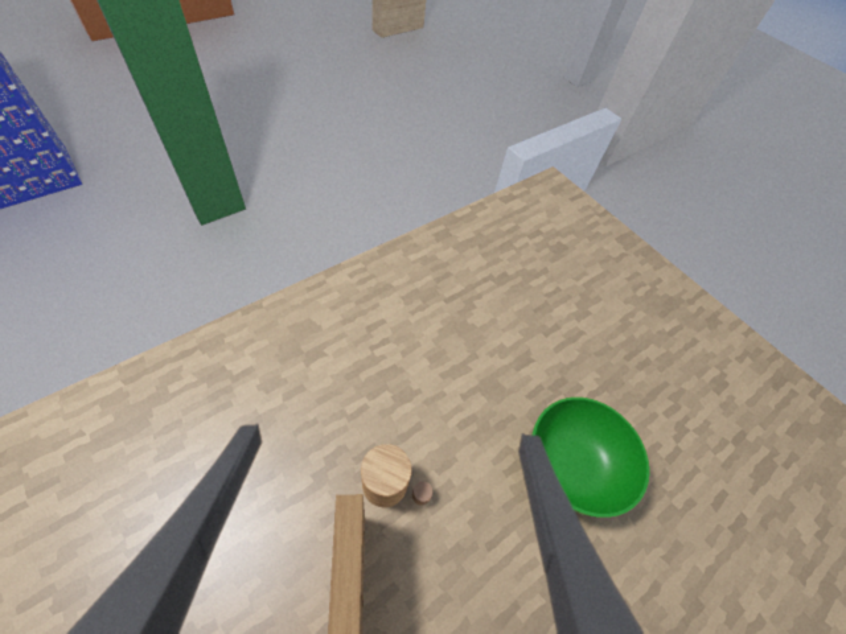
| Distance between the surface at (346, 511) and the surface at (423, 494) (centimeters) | 12.0 |
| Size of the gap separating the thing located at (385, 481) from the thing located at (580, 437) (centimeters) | 12.6 |
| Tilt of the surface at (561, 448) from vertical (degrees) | 88 |
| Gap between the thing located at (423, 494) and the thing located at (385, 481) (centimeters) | 0.7 |
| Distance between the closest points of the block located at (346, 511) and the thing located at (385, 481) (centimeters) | 1.4 |
